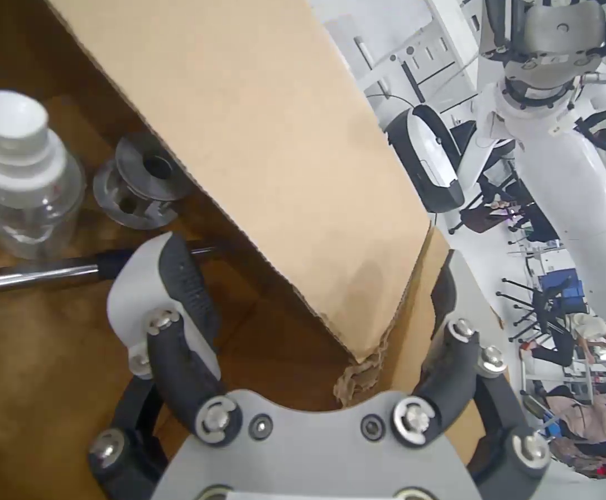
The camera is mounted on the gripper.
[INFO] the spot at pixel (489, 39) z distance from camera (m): 0.17
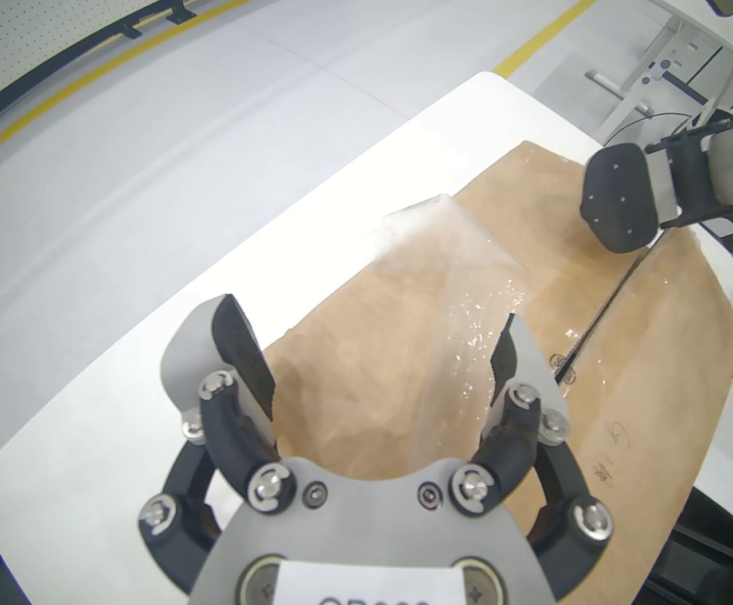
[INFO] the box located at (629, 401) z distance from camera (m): 0.15
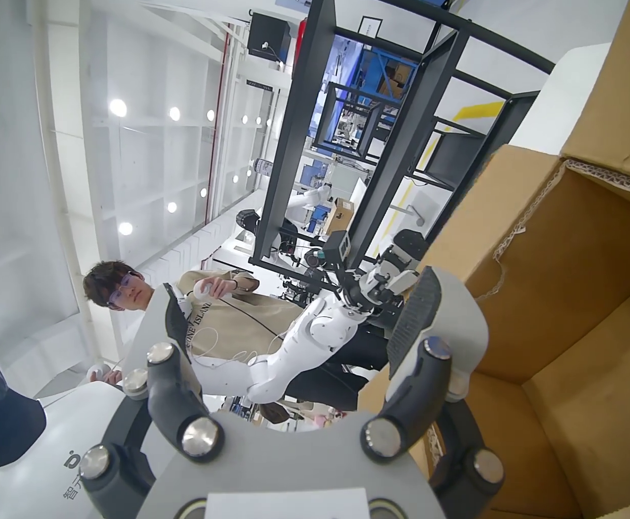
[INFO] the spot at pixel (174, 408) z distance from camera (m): 0.06
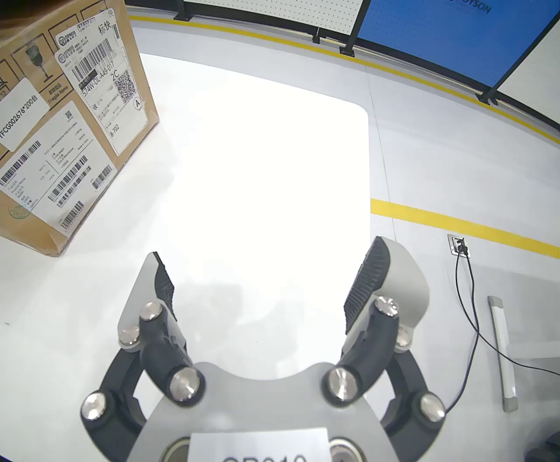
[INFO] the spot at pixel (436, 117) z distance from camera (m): 1.63
